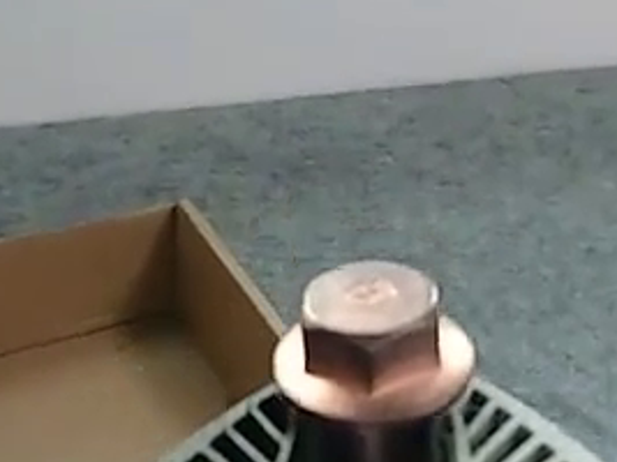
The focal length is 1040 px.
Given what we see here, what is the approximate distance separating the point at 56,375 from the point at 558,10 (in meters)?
0.356

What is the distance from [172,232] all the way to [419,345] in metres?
0.279

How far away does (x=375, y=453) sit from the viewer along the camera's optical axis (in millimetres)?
115

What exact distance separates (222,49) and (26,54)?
0.304ft

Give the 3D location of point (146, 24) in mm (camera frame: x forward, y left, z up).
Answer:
(507, 76, 98)

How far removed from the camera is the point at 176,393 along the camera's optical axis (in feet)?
1.220

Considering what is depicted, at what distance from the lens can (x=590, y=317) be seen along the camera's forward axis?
0.422 metres

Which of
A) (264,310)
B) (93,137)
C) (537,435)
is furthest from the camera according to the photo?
(93,137)

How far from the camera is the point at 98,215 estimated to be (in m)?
0.460

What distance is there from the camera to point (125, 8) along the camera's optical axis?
499 millimetres

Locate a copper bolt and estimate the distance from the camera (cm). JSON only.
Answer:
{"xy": [377, 442], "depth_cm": 11.4}

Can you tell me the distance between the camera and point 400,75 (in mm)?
573

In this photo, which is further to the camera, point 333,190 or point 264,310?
point 333,190

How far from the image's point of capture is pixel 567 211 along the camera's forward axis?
488 mm

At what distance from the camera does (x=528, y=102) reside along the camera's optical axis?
582 mm

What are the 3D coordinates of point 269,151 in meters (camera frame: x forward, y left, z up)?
(0.514, 0.019, 0.039)

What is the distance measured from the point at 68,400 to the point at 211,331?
0.053 metres

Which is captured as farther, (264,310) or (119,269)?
(119,269)
